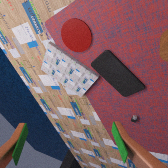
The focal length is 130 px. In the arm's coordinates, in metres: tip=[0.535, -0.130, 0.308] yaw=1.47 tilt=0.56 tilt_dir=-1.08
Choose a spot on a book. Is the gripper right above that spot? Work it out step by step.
Book: pixel (67, 70)
Spot straight below the gripper: (126, 23)
Error right in the picture ~ -0.141 m
Error up in the picture ~ -0.168 m
Picture right, in the arm's axes = (cos(yaw), sin(yaw)) = (cos(1.47), sin(1.47)) = (0.101, 0.995)
Picture up, in the arm's axes = (-sin(yaw), cos(yaw)) = (-0.995, 0.101)
Move = error right * picture right + error up * picture up = -0.141 * (0.101, 0.995) + (-0.168) * (-0.995, 0.101) = (0.153, -0.157) m
New position = tip + move = (0.535, -0.130) + (0.153, -0.157) = (0.688, -0.287) m
Length of the move = sqrt(0.153**2 + (-0.157)**2) = 0.219 m
Lined up (within 0.02 m)? 0.219 >= 0.02, so no
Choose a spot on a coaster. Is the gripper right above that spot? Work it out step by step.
Coaster: pixel (76, 34)
Spot straight below the gripper: (126, 23)
Error right in the picture ~ -0.117 m
Error up in the picture ~ -0.048 m
Picture right, in the arm's axes = (cos(yaw), sin(yaw)) = (cos(1.47), sin(1.47)) = (0.101, 0.995)
Picture up, in the arm's axes = (-sin(yaw), cos(yaw)) = (-0.995, 0.101)
Move = error right * picture right + error up * picture up = -0.117 * (0.101, 0.995) + (-0.048) * (-0.995, 0.101) = (0.036, -0.121) m
New position = tip + move = (0.535, -0.130) + (0.036, -0.121) = (0.571, -0.251) m
Length of the move = sqrt(0.036**2 + (-0.121)**2) = 0.126 m
Lined up (within 0.02 m)? 0.126 >= 0.02, so no
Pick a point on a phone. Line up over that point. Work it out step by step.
Phone: pixel (117, 74)
Spot straight below the gripper: (126, 23)
Error right in the picture ~ 0.014 m (measured in the arm's xy plane; from this camera angle, the point appears left of the landing spot)
Error up in the picture ~ -0.131 m
Picture right, in the arm's axes = (cos(yaw), sin(yaw)) = (cos(1.47), sin(1.47)) = (0.101, 0.995)
Picture up, in the arm's axes = (-sin(yaw), cos(yaw)) = (-0.995, 0.101)
Move = error right * picture right + error up * picture up = 0.014 * (0.101, 0.995) + (-0.131) * (-0.995, 0.101) = (0.132, 0.001) m
New position = tip + move = (0.535, -0.130) + (0.132, 0.001) = (0.667, -0.129) m
Length of the move = sqrt(0.132**2 + 0.001**2) = 0.132 m
Already lined up (within 0.02 m)? 0.132 >= 0.02, so no
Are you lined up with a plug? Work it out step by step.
Plug: pixel (134, 118)
Spot straight below the gripper: (126, 23)
Error right in the picture ~ 0.112 m
Error up in the picture ~ -0.289 m
Picture right, in the arm's axes = (cos(yaw), sin(yaw)) = (cos(1.47), sin(1.47)) = (0.101, 0.995)
Picture up, in the arm's axes = (-sin(yaw), cos(yaw)) = (-0.995, 0.101)
Move = error right * picture right + error up * picture up = 0.112 * (0.101, 0.995) + (-0.289) * (-0.995, 0.101) = (0.299, 0.082) m
New position = tip + move = (0.535, -0.130) + (0.299, 0.082) = (0.834, -0.048) m
Length of the move = sqrt(0.299**2 + 0.082**2) = 0.310 m
Lined up (within 0.02 m)? 0.310 >= 0.02, so no
